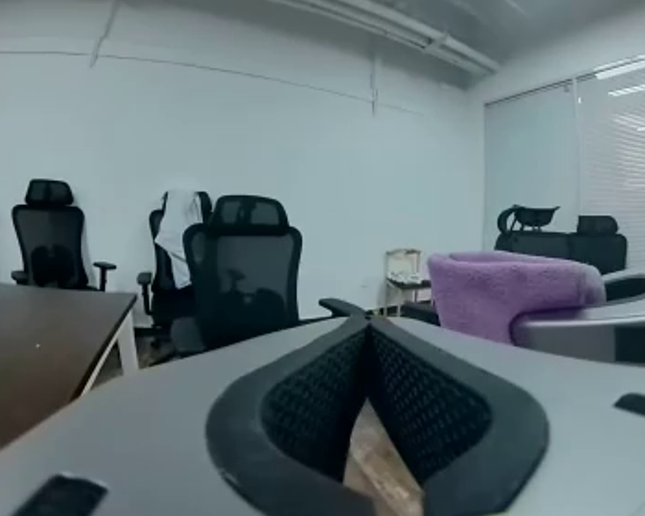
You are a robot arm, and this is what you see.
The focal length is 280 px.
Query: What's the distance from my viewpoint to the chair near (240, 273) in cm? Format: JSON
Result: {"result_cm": 122}
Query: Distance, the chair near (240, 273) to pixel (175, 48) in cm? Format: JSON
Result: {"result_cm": 196}
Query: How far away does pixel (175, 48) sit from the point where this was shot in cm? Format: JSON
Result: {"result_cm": 174}
